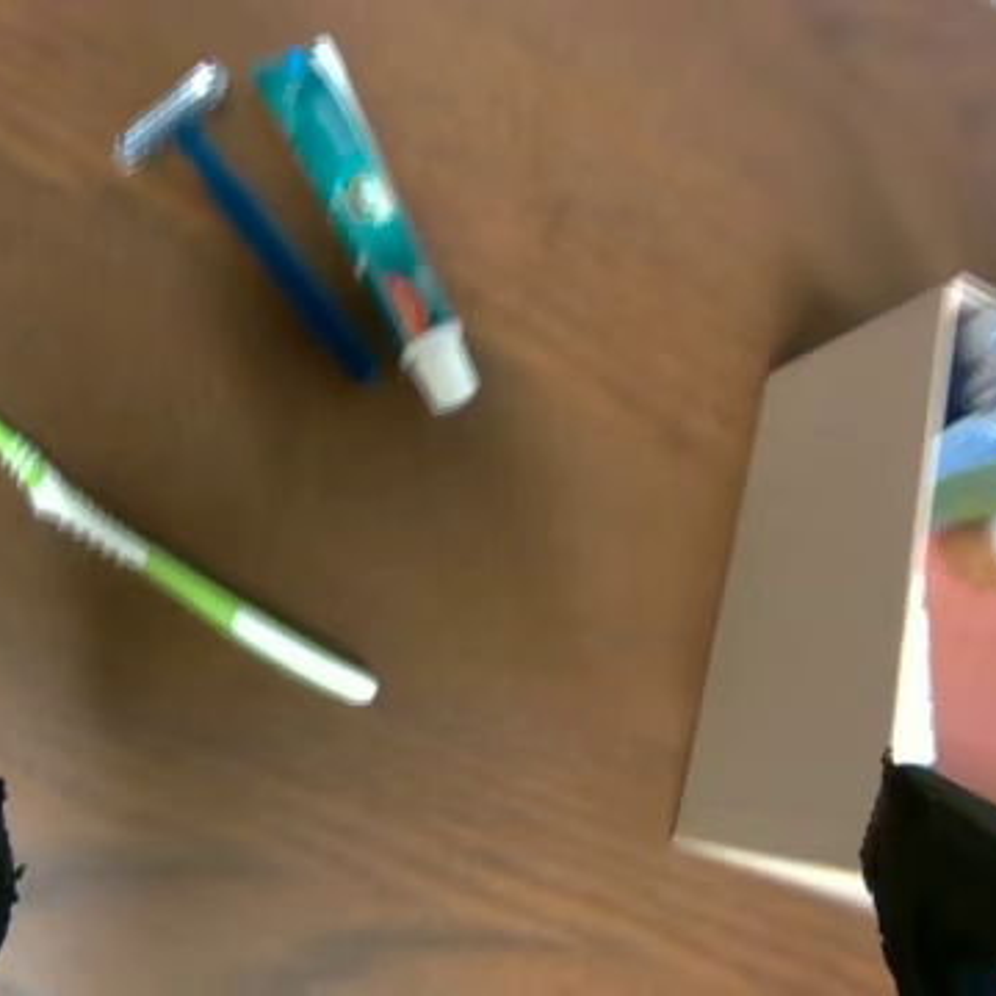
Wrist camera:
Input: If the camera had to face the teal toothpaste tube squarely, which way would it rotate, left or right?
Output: Left.
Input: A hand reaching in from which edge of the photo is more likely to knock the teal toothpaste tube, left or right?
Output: Left.
